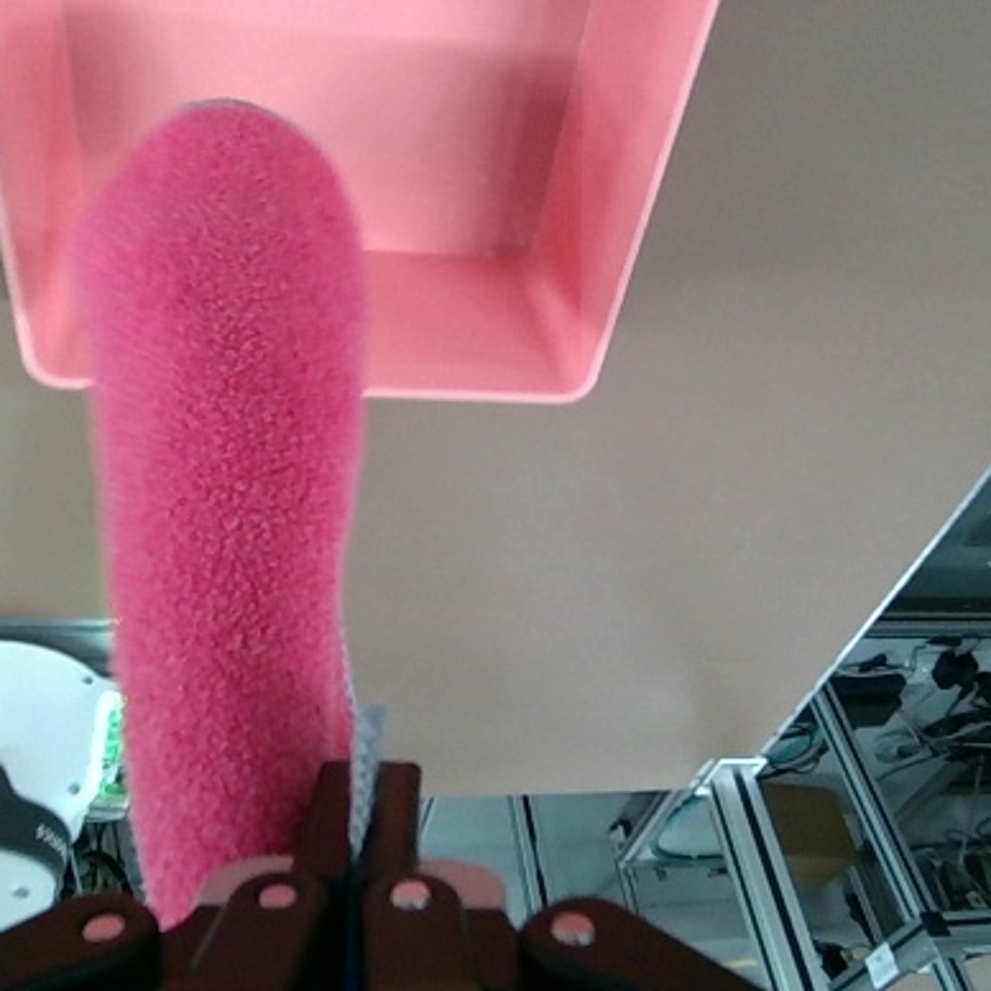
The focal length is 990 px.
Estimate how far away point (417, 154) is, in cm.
45.9
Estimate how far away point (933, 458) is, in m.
0.658
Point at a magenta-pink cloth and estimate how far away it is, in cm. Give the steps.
Location: (220, 272)
Opposite edges: (104, 522), (353, 497)
Span in the image = sqrt((353 - 104)^2 + (522 - 497)^2) = 250 px
Real span ≈ 4.4 cm
Distance from the camera = focal length * real span / span in the image = 990 * 4.4 / 250 = 17.4 cm
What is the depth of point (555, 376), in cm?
44.6
